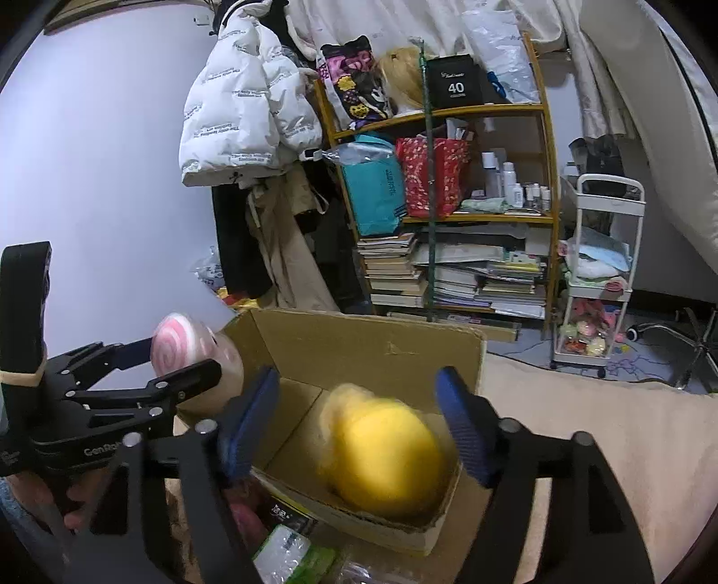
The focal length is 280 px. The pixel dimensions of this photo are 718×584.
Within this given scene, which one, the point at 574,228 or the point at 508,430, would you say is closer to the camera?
the point at 508,430

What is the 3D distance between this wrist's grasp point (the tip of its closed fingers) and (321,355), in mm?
157

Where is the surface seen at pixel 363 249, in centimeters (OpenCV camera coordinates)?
(1.8, -17.0, 97.1)

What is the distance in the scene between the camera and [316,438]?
258 millimetres

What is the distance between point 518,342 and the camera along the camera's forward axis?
2.816 feet

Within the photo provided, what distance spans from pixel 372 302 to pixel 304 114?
74.1cm

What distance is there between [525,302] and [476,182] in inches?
17.22

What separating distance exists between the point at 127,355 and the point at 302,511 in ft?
0.605

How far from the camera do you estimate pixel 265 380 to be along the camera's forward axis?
0.339ft

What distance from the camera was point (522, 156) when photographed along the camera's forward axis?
0.754 meters

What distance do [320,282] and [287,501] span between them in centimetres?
92.7

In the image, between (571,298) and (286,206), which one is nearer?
(571,298)

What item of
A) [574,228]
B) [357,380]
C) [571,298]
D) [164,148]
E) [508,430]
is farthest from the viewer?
[164,148]

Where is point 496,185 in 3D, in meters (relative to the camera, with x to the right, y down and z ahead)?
(0.438, -0.355, 0.744)

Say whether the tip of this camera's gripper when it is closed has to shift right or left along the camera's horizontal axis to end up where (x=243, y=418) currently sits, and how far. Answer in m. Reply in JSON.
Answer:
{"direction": "left", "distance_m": 0.039}

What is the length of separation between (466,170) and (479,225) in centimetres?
18.5

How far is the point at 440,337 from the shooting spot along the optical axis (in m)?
0.205

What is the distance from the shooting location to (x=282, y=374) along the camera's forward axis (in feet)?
1.116

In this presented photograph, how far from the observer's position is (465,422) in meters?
0.080

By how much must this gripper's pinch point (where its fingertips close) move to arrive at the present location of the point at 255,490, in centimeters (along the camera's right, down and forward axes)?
(-8.8, 12.6, 5.1)

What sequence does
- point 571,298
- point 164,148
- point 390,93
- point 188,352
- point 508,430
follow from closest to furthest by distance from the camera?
point 508,430
point 188,352
point 571,298
point 390,93
point 164,148

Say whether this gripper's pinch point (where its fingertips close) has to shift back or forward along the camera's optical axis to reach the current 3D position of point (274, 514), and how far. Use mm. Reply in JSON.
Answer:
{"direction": "forward", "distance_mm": 38}

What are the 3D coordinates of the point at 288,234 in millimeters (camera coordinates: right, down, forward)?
(-260, -237, 995)

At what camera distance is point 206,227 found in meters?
1.063

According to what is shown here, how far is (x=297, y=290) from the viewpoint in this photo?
1.123m

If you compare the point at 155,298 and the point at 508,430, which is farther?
the point at 155,298

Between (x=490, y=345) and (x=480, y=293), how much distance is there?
189 mm
